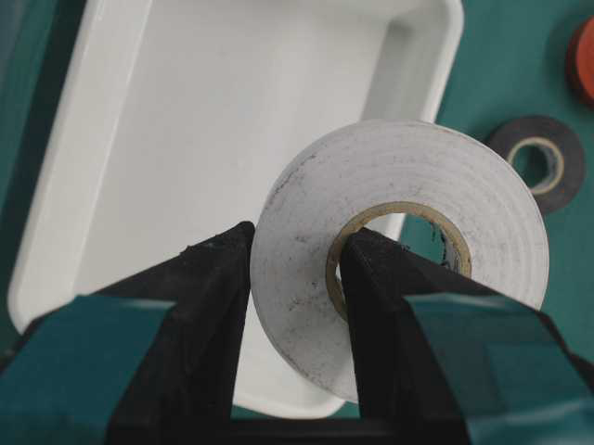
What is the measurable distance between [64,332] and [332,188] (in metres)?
0.07

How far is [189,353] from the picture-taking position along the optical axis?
9.6 centimetres

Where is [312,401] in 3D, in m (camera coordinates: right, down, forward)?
(0.015, 0.119, 0.382)

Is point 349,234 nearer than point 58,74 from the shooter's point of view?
Yes

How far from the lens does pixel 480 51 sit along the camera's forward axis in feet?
1.31

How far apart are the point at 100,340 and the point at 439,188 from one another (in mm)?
86

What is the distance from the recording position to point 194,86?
401 millimetres

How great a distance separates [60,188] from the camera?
1.224 ft

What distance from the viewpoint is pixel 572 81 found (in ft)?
1.30

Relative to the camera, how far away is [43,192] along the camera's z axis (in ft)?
1.19

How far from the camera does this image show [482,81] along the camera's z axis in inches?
15.80

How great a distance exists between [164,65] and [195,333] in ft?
1.09

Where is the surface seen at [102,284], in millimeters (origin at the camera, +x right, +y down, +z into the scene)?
(-129, 46, 408)

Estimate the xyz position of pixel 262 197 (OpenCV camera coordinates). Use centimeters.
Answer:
(-1.8, -1.4, 40.3)

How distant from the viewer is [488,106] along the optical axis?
402 millimetres

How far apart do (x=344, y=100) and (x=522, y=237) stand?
0.27m

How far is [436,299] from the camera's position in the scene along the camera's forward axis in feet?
0.33

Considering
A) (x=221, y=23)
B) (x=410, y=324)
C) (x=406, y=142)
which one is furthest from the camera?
(x=221, y=23)

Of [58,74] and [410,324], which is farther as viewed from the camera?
[58,74]

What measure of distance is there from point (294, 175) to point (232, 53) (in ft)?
0.92

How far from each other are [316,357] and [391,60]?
295 mm

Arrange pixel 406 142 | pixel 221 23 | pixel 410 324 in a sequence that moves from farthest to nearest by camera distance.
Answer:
pixel 221 23
pixel 406 142
pixel 410 324

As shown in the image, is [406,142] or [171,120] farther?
[171,120]
